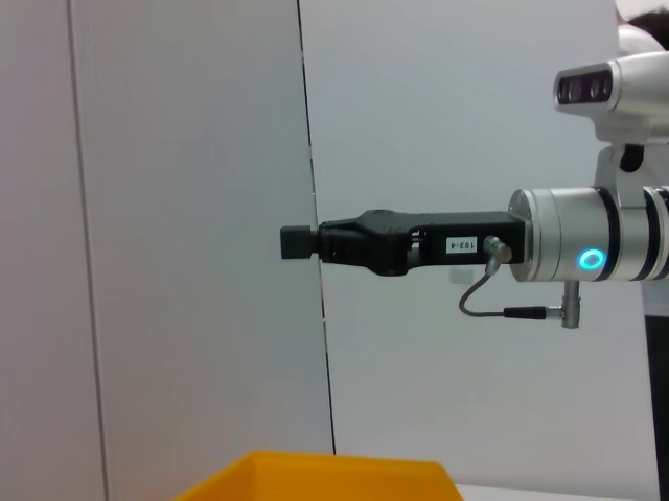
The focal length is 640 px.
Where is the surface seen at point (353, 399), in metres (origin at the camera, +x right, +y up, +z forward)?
(0.036, -0.201, 0.878)

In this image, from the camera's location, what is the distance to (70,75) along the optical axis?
20.89 inches

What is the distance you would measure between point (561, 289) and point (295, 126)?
0.401 m

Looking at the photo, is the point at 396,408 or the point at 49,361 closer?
the point at 49,361

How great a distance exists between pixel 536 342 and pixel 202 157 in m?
0.456

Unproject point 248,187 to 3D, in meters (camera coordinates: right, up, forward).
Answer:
(-0.093, 0.078, 0.750)

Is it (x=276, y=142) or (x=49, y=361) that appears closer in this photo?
(x=49, y=361)

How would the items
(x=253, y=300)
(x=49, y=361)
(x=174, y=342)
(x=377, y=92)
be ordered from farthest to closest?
(x=377, y=92) > (x=253, y=300) > (x=174, y=342) > (x=49, y=361)

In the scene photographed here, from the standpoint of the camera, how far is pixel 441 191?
32.46 inches

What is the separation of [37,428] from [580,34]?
0.704 metres

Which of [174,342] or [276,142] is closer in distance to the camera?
[174,342]

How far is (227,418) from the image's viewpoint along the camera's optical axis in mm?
679

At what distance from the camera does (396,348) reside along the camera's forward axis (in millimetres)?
852

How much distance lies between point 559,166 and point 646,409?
0.986 ft

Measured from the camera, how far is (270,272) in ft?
2.548

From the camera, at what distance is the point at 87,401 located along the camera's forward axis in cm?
51.8

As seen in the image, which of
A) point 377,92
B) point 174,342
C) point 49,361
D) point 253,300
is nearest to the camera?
point 49,361

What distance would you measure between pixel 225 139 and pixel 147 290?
213 mm

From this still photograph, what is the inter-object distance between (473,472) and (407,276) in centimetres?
26.4

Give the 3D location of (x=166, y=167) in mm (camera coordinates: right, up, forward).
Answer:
(-157, 85, 626)

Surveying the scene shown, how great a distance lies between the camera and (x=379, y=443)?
86.5 cm

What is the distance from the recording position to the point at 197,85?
2.228 ft

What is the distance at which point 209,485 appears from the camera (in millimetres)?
529
